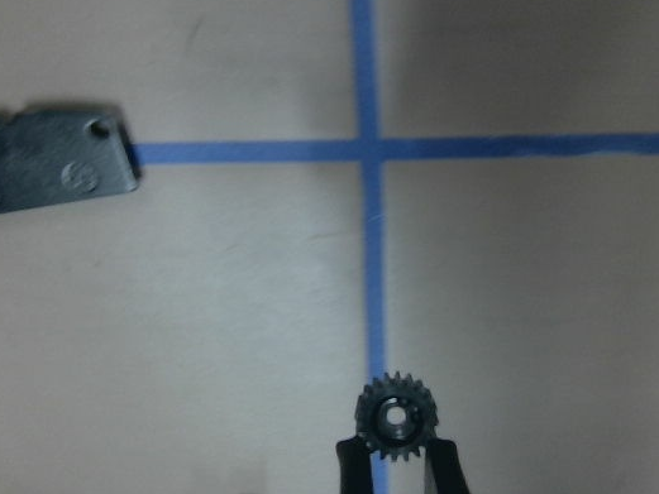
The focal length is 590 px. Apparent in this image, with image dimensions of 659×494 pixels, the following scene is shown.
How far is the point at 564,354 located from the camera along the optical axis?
0.966 feet

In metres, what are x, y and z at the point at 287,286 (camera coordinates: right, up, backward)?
(-0.020, -0.019, -0.281)

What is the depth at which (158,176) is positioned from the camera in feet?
0.854

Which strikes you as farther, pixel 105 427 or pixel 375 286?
pixel 105 427

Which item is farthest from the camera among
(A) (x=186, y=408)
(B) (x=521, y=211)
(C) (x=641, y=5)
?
(A) (x=186, y=408)

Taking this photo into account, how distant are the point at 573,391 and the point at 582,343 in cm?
3.0

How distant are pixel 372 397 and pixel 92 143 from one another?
16.4cm

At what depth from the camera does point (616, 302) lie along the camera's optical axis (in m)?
0.282

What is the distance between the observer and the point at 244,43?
0.785ft

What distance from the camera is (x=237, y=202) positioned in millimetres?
265

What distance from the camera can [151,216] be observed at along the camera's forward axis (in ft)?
0.880

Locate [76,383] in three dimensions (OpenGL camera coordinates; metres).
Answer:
(-0.130, -0.070, -0.304)

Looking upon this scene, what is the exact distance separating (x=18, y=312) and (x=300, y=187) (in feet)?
0.497

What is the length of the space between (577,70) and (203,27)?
15.4cm

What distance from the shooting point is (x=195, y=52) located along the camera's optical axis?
0.790ft

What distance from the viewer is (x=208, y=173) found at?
26.0 cm

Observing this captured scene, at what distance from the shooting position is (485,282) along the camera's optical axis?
0.279 meters

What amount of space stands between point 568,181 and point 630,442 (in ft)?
0.531

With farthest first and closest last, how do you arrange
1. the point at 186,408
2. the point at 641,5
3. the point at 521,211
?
the point at 186,408, the point at 521,211, the point at 641,5

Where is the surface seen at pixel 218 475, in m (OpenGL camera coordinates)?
(-0.062, -0.128, -0.327)

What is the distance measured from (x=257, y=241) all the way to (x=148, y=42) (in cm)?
9.5

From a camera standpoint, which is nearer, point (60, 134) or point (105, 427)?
point (60, 134)

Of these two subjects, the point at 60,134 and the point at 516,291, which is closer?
the point at 60,134
